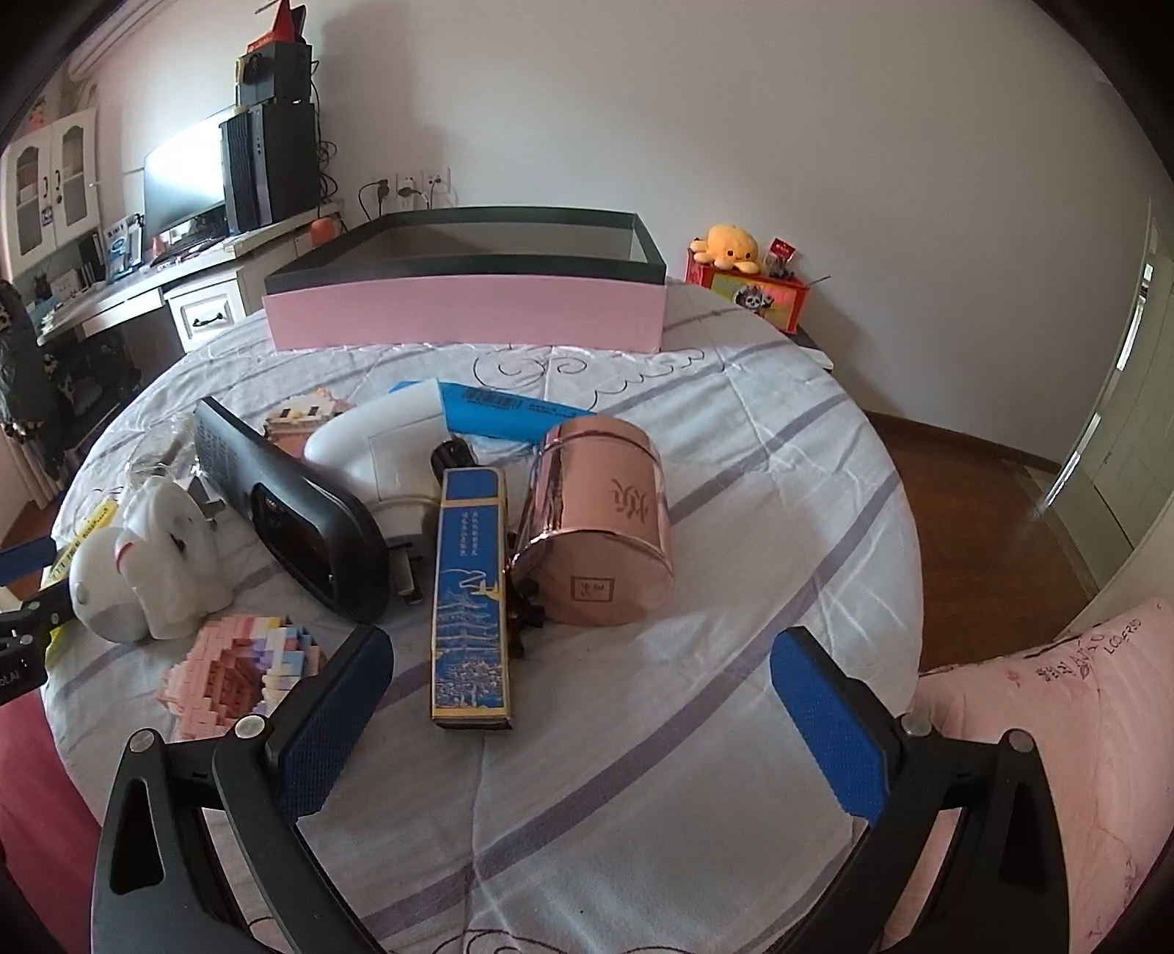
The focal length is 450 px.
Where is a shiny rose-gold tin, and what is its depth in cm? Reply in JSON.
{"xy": [593, 534], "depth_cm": 11.4}
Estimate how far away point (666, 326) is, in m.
0.308
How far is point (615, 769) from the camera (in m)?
0.101
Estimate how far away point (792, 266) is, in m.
1.202
